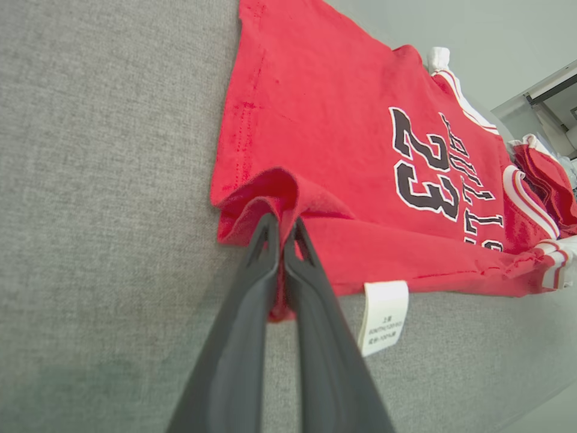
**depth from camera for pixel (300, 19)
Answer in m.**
0.223

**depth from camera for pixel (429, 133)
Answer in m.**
0.274

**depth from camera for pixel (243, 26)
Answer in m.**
0.180

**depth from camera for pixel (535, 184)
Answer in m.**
0.434

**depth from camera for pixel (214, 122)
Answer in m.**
0.150

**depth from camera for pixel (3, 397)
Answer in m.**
0.081

